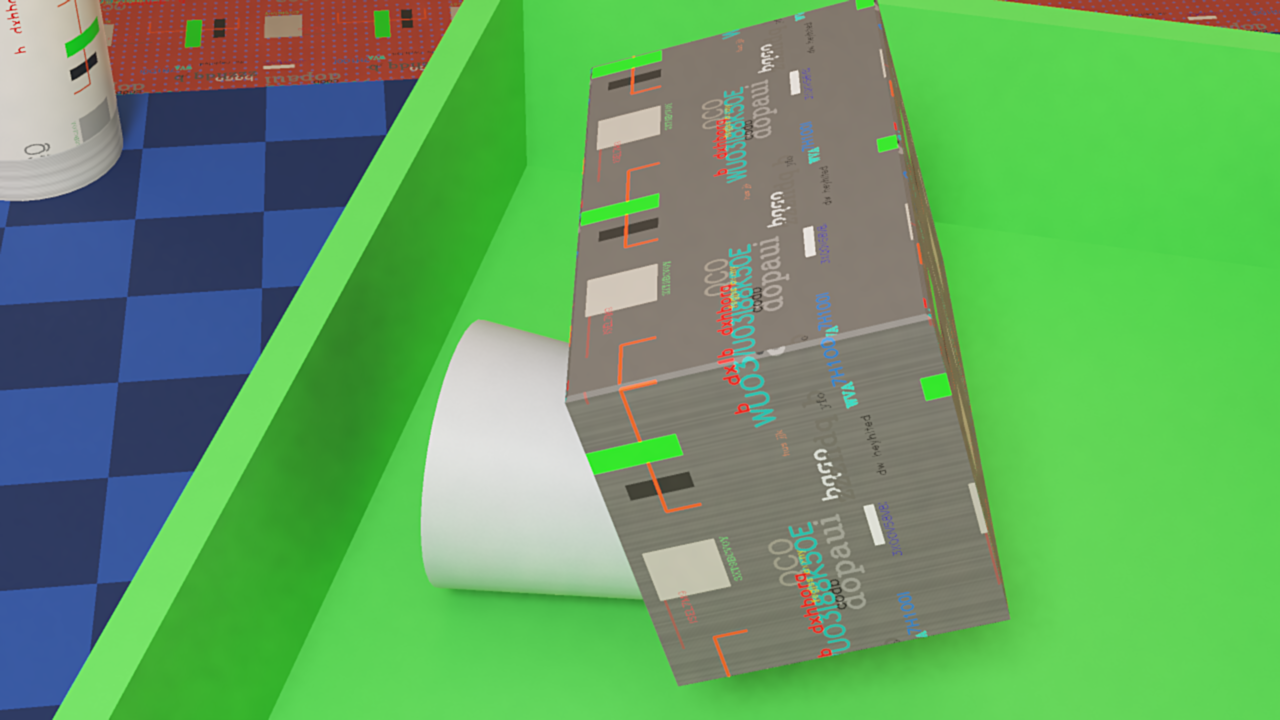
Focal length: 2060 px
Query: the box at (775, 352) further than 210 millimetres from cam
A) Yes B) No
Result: A
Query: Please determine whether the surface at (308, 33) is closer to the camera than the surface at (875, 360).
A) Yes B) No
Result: B
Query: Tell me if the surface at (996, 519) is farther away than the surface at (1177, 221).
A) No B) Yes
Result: A
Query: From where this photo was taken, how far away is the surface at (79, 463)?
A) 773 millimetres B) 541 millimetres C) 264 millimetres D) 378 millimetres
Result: B
